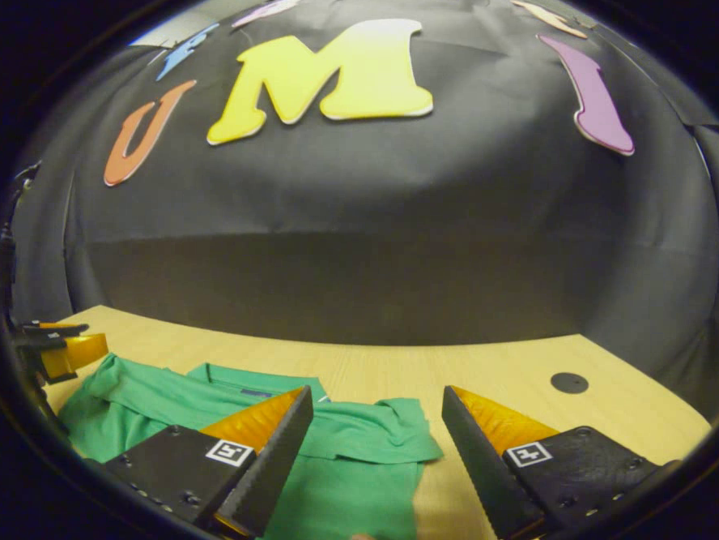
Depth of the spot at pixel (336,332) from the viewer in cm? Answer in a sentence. The estimated depth of the spot at pixel (336,332) from the camera is 36 cm.
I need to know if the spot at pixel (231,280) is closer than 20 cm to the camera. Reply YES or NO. NO
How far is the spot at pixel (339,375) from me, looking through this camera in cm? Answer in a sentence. The distance between the lens and the spot at pixel (339,375) is 29 cm.
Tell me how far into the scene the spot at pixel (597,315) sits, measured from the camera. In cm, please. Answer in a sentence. Relative to the camera, the spot at pixel (597,315) sits at a depth of 30 cm.
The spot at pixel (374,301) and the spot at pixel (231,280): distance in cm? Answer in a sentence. The Euclidean distance from the spot at pixel (374,301) to the spot at pixel (231,280) measures 21 cm.
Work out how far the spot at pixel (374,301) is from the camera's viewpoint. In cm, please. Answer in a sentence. The z-distance from the camera to the spot at pixel (374,301) is 33 cm.
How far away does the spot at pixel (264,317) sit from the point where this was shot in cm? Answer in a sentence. The spot at pixel (264,317) lies at roughly 36 cm from the camera.
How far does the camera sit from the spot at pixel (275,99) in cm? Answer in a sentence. The spot at pixel (275,99) sits 29 cm from the camera.
